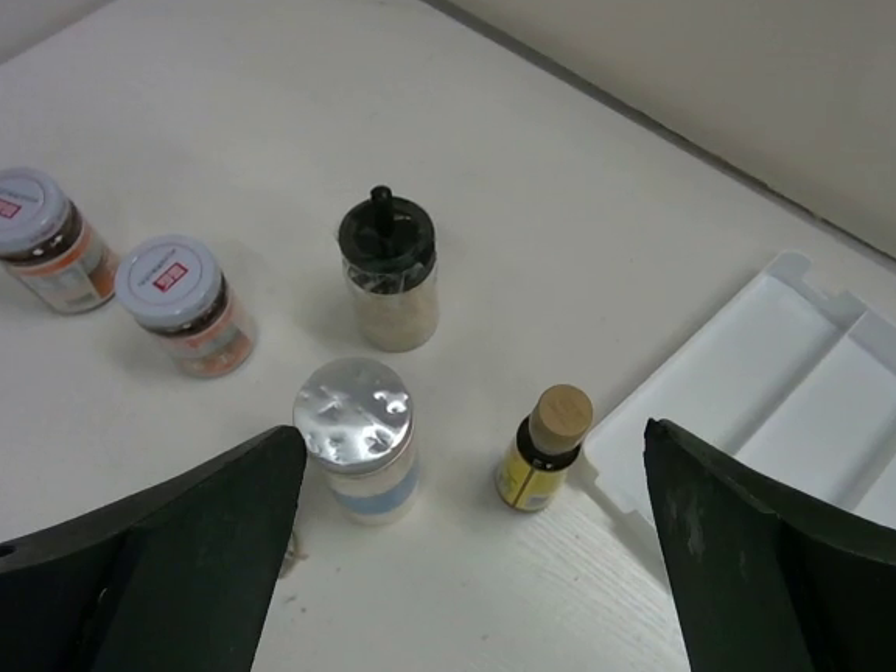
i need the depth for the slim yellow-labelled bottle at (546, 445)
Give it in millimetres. 317 mm
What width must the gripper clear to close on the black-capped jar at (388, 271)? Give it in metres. 0.059 m
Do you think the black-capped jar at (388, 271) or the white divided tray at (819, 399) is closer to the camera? The black-capped jar
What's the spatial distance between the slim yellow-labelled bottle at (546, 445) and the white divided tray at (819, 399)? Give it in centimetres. 28.5 cm
